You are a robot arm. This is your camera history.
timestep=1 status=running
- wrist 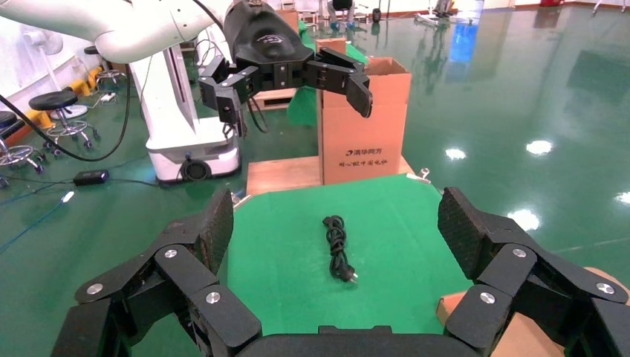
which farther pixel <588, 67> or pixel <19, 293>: pixel <588, 67>
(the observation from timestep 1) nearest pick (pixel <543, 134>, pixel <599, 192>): pixel <599, 192>
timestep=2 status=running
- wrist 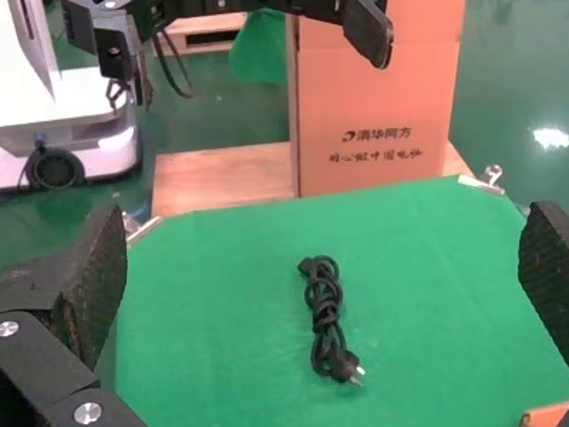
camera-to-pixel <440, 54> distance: 1.6m
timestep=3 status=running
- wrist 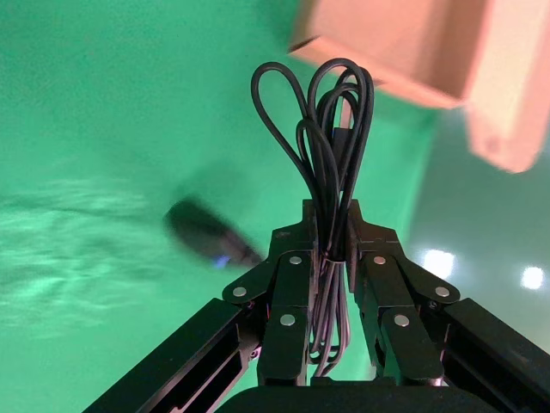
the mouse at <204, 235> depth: 0.3m
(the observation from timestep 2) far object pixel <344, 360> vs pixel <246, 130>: pixel <246, 130>
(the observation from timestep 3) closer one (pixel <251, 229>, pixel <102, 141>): pixel <102, 141>
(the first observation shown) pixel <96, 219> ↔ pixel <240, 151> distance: 1.1m
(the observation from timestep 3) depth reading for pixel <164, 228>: 0.3m
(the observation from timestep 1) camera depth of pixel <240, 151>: 2.7m
